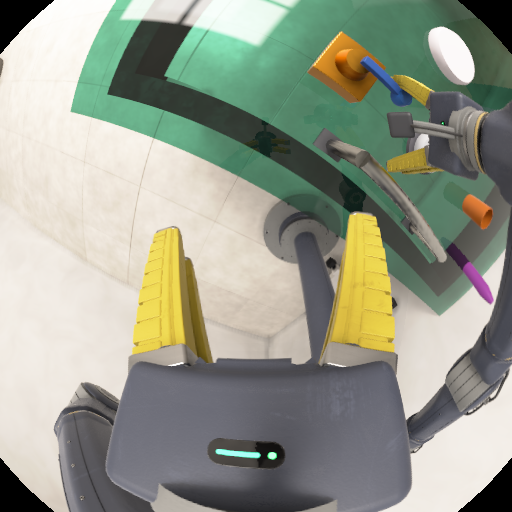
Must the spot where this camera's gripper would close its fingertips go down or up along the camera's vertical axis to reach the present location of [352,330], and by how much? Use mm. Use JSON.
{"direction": "down", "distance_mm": 37}

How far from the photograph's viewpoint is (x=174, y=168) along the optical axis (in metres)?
1.072

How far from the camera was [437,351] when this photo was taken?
2.044ft

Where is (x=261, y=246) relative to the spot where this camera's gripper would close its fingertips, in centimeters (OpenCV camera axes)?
(3.4, -5.8, 127.9)

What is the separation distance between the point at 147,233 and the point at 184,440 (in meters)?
1.612

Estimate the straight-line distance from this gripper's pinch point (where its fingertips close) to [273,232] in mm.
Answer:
1161

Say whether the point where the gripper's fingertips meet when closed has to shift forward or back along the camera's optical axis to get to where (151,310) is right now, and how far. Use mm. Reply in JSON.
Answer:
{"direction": "back", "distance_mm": 71}

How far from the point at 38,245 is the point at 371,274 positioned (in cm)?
287.8

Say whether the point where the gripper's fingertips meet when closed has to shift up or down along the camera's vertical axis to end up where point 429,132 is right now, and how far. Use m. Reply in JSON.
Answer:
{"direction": "up", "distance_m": 0.100}

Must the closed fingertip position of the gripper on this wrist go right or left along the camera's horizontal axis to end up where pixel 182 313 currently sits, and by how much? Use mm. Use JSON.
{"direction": "left", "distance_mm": 37}

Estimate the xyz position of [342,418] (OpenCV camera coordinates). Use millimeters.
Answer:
(22, 41, 34)

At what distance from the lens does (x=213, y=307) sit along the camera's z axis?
193.0cm

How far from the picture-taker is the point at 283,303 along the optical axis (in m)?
1.834

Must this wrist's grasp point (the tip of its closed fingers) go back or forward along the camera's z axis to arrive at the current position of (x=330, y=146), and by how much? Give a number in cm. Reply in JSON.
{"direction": "forward", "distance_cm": 13.6}

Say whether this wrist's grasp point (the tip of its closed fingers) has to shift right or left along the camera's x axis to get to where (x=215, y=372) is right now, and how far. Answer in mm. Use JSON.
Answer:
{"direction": "left", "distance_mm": 18}

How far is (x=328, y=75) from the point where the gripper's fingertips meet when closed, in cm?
26.9

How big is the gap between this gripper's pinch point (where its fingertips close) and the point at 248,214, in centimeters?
115.3

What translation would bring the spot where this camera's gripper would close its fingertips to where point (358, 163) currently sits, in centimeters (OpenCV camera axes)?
(12.2, -10.5, 5.7)

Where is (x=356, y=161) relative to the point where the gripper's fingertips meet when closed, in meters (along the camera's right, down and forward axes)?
(0.119, -0.106, 0.056)

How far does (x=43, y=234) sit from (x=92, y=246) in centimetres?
100.1
